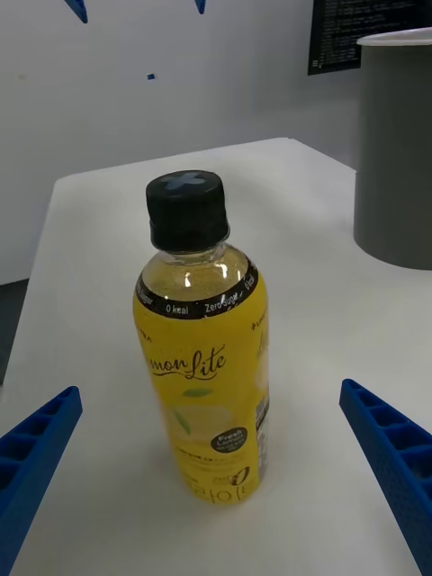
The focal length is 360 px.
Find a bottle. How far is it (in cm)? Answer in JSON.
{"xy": [202, 360], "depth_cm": 14.5}
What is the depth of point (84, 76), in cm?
142.0
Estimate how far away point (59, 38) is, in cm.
133.3
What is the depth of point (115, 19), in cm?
135.4
